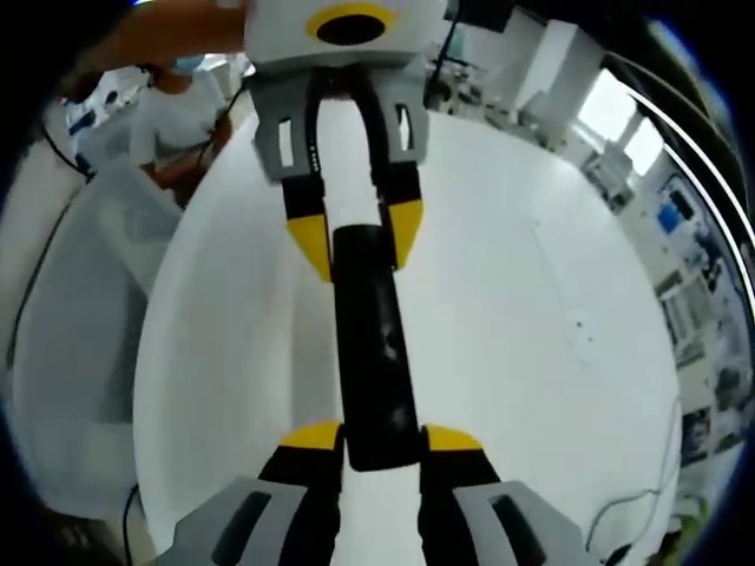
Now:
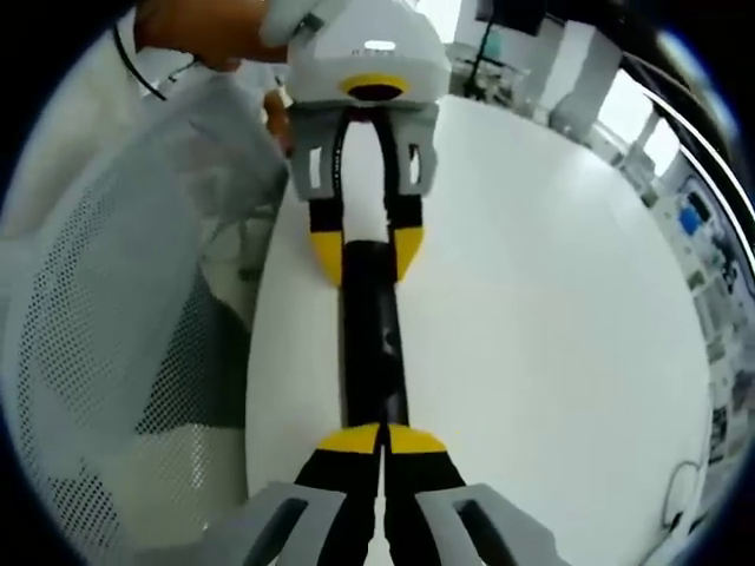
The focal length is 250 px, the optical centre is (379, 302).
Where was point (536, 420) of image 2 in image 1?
hidden
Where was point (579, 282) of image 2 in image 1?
[422, 306]
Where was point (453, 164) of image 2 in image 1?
hidden
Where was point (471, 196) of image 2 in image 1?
hidden
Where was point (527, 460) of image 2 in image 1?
hidden
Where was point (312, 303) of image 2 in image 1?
[166, 331]
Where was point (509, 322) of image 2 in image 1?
[296, 351]
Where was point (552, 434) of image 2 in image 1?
hidden
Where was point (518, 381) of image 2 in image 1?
[294, 405]
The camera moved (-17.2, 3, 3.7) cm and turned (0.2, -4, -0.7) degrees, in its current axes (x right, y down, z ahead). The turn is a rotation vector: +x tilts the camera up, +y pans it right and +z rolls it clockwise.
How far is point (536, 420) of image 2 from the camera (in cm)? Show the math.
In image 1: hidden, so can't triangulate
Depth ~ 15.4 cm
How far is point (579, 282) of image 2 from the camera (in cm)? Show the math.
In image 1: (422, 306)
Lens distortion: too large to triangulate
Depth ~ 22.4 cm
